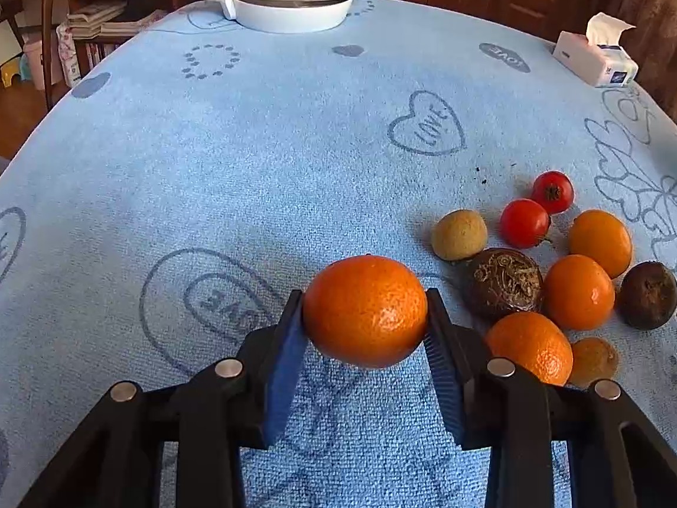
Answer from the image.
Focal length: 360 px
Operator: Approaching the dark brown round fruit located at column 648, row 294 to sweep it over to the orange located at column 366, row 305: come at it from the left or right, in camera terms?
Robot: Right.
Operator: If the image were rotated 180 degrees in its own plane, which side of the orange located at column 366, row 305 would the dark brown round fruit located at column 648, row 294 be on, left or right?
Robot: Left.
